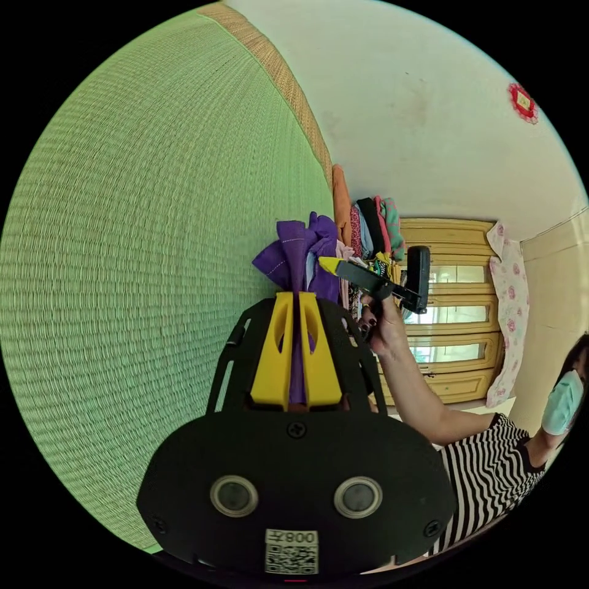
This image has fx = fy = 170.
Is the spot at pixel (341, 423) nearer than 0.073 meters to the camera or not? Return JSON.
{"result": true}
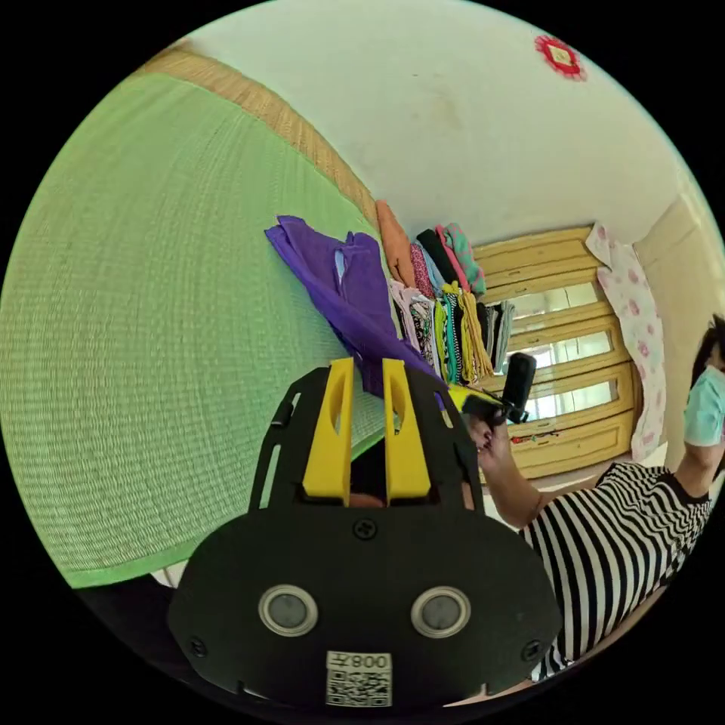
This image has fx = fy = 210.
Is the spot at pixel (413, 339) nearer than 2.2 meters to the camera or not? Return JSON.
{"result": true}
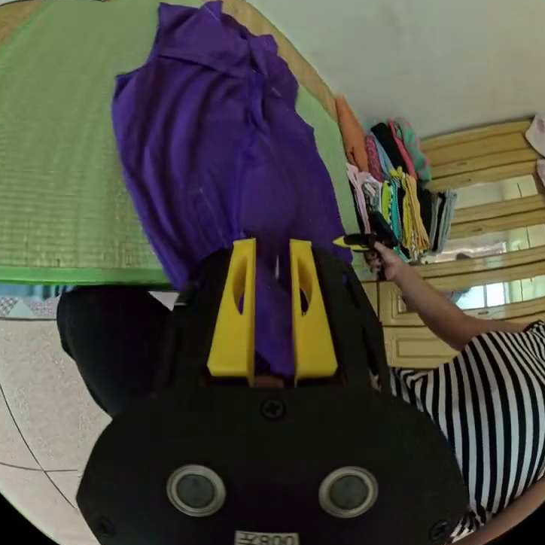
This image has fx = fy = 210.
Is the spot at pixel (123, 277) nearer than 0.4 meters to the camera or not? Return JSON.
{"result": true}
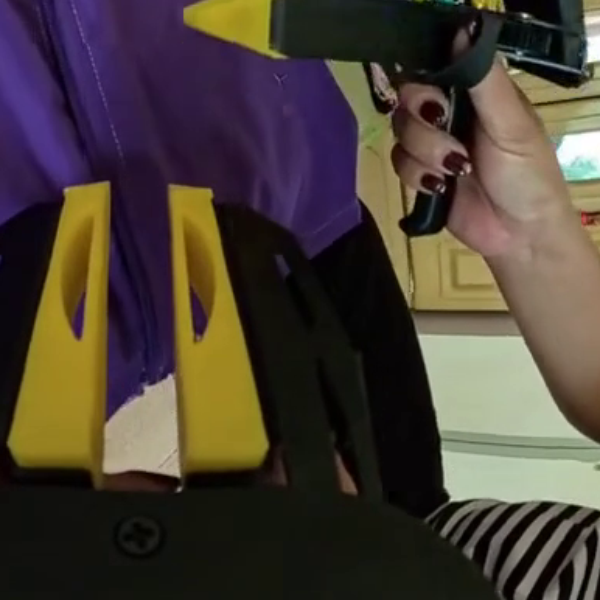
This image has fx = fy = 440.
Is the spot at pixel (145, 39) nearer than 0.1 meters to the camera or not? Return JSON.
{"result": false}
